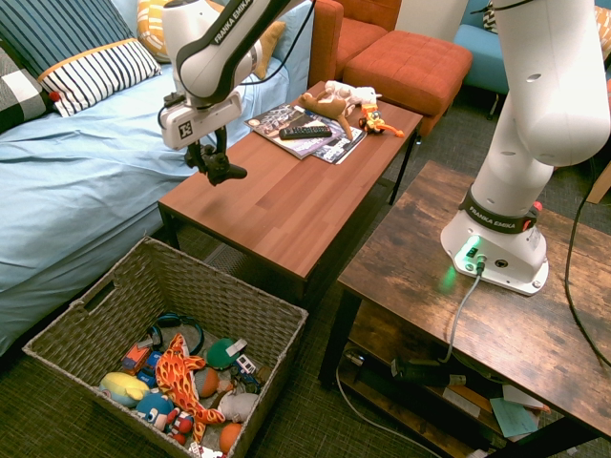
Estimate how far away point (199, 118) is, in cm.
79.2
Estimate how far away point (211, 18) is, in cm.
66.1
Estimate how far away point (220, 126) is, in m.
0.846
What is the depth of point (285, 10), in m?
0.557
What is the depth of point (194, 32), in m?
0.668
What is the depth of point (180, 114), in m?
0.748
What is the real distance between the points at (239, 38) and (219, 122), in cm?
29.0
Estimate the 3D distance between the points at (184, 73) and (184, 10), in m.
0.125
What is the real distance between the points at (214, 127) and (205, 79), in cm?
22.8
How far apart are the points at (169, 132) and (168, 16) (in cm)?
20.5
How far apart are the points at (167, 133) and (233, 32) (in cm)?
27.8
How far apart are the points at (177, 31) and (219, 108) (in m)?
0.185
